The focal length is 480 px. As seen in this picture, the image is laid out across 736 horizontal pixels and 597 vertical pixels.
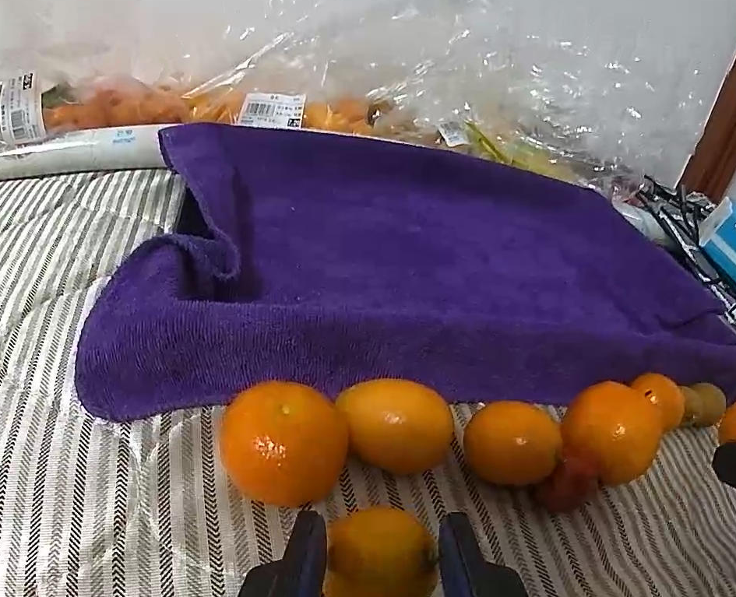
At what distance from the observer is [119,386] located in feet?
0.503

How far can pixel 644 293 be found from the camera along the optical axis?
314mm

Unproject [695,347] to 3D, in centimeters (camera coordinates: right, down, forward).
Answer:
(18.2, 1.8, 22.2)

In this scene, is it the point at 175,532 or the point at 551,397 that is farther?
the point at 551,397

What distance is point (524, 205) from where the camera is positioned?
1.229ft

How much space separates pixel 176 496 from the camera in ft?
0.453

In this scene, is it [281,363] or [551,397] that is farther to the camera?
[551,397]

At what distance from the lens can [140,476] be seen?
0.461 feet

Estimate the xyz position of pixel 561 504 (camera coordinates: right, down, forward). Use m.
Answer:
(0.072, 0.074, 0.154)

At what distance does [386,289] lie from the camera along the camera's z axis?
0.246 m

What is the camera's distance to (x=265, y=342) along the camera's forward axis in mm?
162

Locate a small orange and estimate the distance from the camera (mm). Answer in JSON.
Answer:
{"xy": [380, 564], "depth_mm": 101}

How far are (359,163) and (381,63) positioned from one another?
14.4 cm

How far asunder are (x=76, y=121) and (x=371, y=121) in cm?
24.7

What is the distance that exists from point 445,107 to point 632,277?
8.48 inches

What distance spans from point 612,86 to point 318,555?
0.516m

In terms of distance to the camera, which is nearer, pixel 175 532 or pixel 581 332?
pixel 175 532

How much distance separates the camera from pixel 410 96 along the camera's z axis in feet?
1.357
